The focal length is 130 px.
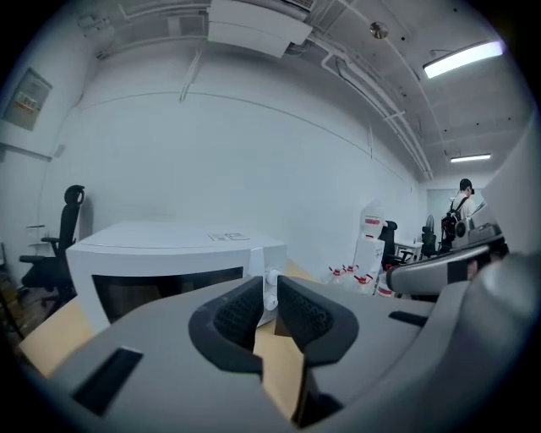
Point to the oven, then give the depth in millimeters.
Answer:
[170,263], 171 millimeters

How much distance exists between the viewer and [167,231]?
302 mm

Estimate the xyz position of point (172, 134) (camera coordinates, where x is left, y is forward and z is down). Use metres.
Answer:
(0.885, 0.883, -0.717)

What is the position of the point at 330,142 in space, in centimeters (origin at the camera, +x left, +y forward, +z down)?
(-77.5, 143.5, -92.0)

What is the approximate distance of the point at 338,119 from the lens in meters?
1.500

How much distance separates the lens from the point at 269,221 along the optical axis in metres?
1.215

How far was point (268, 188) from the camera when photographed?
120.1 cm

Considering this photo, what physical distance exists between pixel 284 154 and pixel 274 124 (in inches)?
13.88

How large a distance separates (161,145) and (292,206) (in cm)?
138.6

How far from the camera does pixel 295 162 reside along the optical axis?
1282 millimetres

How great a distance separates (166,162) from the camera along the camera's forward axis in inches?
34.95

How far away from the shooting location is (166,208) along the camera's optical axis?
915 mm

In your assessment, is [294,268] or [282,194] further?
[282,194]

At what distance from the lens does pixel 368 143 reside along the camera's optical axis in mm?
1716

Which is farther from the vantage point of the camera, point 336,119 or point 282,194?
point 336,119

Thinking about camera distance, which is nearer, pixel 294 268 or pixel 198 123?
pixel 294 268

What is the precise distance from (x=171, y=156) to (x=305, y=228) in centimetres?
147.5

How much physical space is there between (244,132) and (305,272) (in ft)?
4.260
